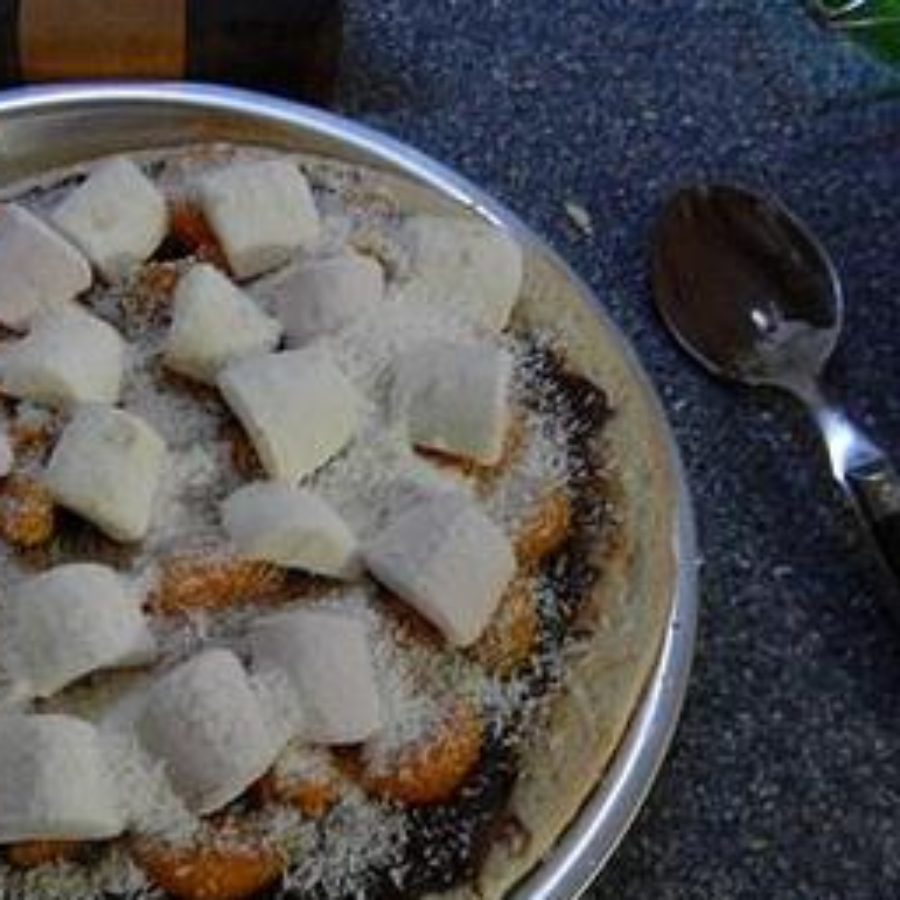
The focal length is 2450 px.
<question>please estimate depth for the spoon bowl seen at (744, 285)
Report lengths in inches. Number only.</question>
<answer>27.0</answer>
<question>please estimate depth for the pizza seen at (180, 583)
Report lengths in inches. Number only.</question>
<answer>24.2</answer>
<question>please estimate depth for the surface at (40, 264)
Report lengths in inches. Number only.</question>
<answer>25.6</answer>
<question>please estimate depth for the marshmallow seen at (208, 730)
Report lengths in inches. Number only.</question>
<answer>22.8</answer>
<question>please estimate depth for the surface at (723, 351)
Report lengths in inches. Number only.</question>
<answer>26.8</answer>
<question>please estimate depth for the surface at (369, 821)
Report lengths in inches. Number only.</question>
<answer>23.4</answer>
